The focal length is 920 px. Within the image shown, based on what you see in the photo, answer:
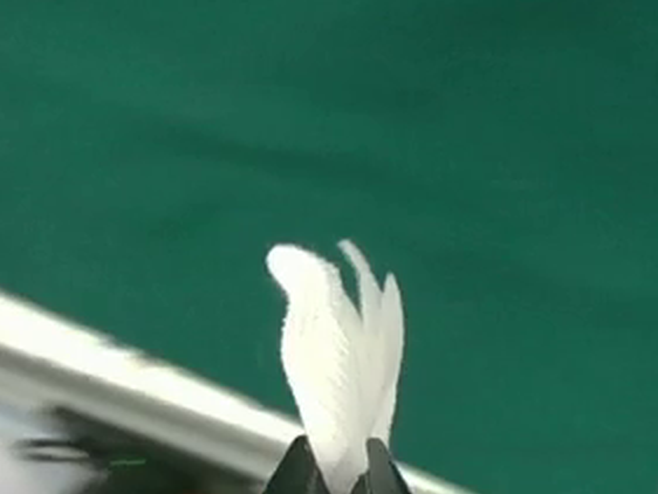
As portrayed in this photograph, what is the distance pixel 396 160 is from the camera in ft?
0.931

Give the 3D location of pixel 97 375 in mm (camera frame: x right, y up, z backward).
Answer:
(-145, -81, -573)

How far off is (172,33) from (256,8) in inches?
1.61

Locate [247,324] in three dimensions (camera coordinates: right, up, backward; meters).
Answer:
(-0.036, -0.035, -0.409)

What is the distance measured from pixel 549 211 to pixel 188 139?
13.8cm

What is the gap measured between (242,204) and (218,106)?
0.147 ft

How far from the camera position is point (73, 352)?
22.13 inches

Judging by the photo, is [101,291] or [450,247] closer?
[450,247]

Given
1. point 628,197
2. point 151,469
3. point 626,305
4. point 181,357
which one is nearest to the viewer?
point 628,197

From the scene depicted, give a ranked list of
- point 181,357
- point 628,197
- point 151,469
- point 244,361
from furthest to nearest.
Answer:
point 151,469
point 181,357
point 244,361
point 628,197

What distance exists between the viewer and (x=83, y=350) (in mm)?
551

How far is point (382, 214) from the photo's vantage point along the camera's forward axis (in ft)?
1.002

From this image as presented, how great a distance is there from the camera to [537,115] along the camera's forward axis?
24.2 centimetres

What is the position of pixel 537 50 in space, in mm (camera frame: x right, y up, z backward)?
(51, 47, -229)

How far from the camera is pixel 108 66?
33.5 cm

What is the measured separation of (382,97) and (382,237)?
59 mm

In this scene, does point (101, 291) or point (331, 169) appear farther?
point (101, 291)

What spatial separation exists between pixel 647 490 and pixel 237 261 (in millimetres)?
181

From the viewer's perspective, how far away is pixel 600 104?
0.229 m

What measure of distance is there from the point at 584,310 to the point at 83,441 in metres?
0.460

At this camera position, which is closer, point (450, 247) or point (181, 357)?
point (450, 247)

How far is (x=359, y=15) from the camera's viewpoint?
0.254 m

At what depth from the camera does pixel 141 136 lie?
353 millimetres
